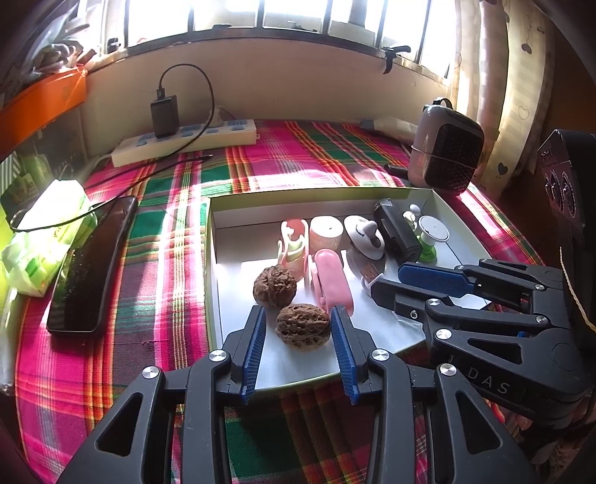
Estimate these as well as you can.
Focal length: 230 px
Between the point at (312, 250) and the point at (421, 315), the one lying at greater depth is the point at (312, 250).
Relative to the camera, the point at (281, 149) sits at a depth of 13.1 in.
Measured from the camera, the point at (248, 197) is 7.2 in away.
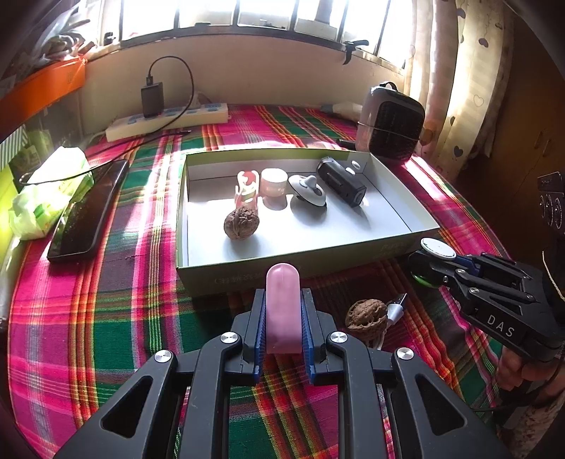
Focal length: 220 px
Between the point at (436, 83) and the point at (320, 156), the one lying at greater depth is the point at (436, 83).
Relative to the camera, the point at (333, 325) sits at a depth of 3.5 in.
Measured from the camera, the point at (281, 235) is 7.6 in away.
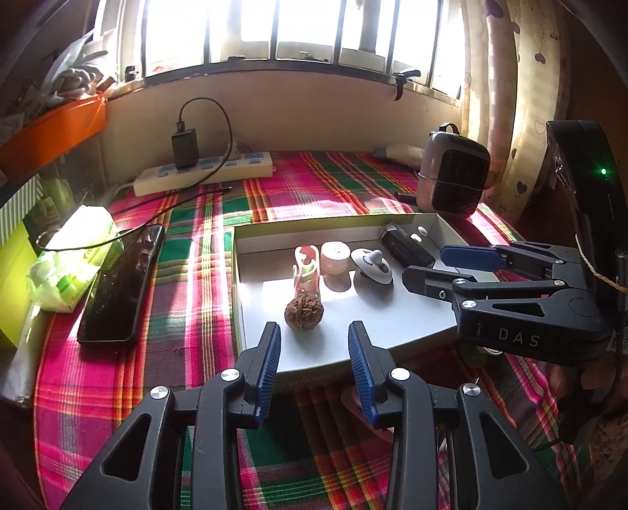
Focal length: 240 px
Between the point at (329, 112) and the point at (150, 210), the one lying at greater depth is the point at (329, 112).
Relative to the camera, the point at (130, 341) sits at a depth of 5.8 in.
Measured from the camera, the point at (342, 402) is 5.5 in away.
